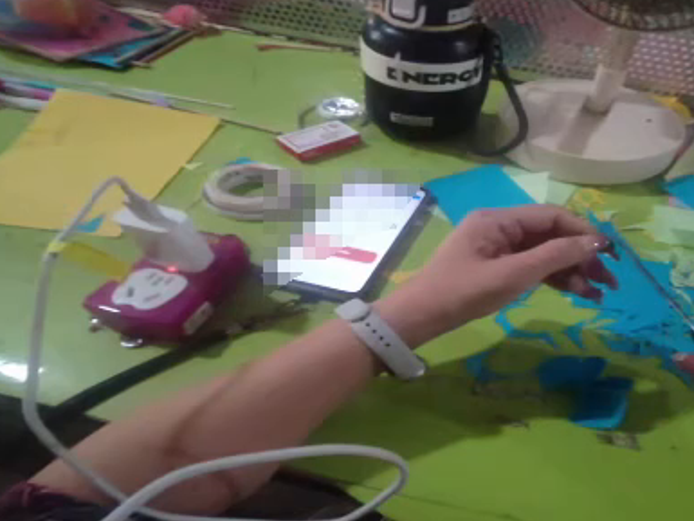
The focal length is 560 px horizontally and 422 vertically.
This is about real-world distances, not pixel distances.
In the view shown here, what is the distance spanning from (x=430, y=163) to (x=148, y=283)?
0.916 ft

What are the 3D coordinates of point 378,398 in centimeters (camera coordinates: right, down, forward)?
(2.0, 11.1, 34.0)

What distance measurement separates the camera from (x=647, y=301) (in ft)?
1.232

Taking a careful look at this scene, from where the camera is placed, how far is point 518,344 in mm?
359

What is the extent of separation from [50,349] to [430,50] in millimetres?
406

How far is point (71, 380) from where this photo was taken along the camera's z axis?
1.221ft

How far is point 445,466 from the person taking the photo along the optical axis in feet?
0.973

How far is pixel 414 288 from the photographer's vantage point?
0.288 metres

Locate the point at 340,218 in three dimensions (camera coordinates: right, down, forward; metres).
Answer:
(-0.001, -0.044, 0.464)

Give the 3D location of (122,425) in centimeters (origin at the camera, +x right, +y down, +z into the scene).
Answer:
(-10.5, 10.6, 29.5)

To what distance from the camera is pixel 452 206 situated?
0.467 m

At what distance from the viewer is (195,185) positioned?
511 millimetres

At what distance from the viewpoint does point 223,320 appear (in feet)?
1.271

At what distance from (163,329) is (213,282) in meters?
0.049

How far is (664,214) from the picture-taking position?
45.3cm
